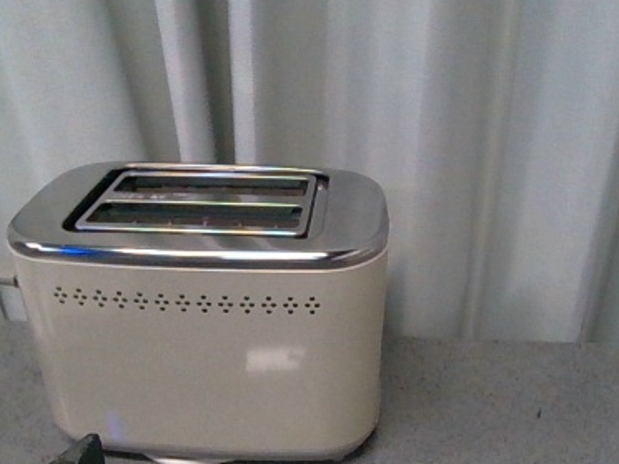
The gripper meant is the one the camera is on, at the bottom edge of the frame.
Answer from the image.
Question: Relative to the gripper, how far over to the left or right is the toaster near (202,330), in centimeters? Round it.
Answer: Estimate: 8 centimeters left.

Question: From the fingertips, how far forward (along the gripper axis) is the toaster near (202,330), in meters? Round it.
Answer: Looks like 0.28 meters.

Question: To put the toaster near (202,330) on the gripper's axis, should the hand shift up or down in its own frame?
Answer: The gripper should go down.

